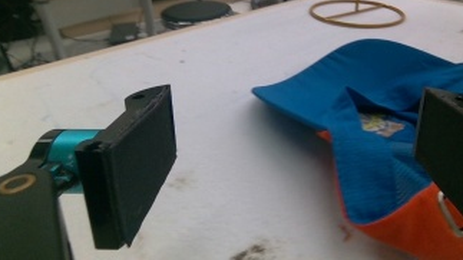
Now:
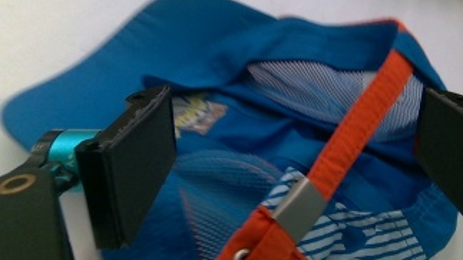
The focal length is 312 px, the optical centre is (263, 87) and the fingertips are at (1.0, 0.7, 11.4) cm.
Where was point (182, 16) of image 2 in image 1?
[371, 55]
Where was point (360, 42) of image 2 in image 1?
out of view
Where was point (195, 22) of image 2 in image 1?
[381, 60]
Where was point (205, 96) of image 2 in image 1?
[383, 117]
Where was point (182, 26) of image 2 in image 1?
[370, 62]
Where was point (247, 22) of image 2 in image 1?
[426, 65]
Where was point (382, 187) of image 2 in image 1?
out of view
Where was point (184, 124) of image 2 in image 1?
[369, 129]
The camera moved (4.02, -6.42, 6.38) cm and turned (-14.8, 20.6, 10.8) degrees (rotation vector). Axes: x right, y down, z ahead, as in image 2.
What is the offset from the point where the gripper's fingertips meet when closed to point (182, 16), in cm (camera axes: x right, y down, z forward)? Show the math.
Same point in image 1: (371, 55)
Lens distortion: small
With the camera's turn undone = (371, 55) rotated by (14.8, -20.6, -10.8) degrees = (242, -37)
Disparity in x = 242 − 182 = 60 px
Pixels from centre = 242 − 263 = -21 px
Depth = (focal length × move right − pixels from centre × move ahead) ÷ disparity = (312 × 4.02 − (-21) × 6.38) ÷ 60 = (1254.24 − (-133.98)) ÷ 60 = 1388.22 ÷ 60 = 23.1 cm
Right of the camera = (x − centre x) × depth ÷ focal length = (182 − 263) × 23.1 ÷ 312 = -6.0 cm
Down from the camera = (y − centre y) × depth ÷ focal length = (16 − 87) × 23.1 ÷ 312 = -5.3 cm
From the fingertips = (right, down, depth) − fingertips = (-6.0, -5.3, 23.1) − (1.0, 0.7, 11.4) = (-7.0, -6.0, 11.7) cm
Would the fingertips close on that exact spot? no
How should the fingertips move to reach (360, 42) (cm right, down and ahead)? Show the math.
Same point in image 1: out of view, so can't triangulate
Depth by eye ≈ 20.4 cm
Right of the camera = (x − centre x) × depth ÷ focal length = (360 − 263) × 20.4 ÷ 312 = 6.3 cm
Down from the camera = (y − centre y) × depth ÷ focal length = (42 − 87) × 20.4 ÷ 312 = -2.9 cm
From the fingertips = (right, down, depth) − fingertips = (6.3, -2.9, 20.4) − (1.0, 0.7, 11.4) = (5.3, -3.6, 9.0) cm
Would the fingertips close on that exact spot? no
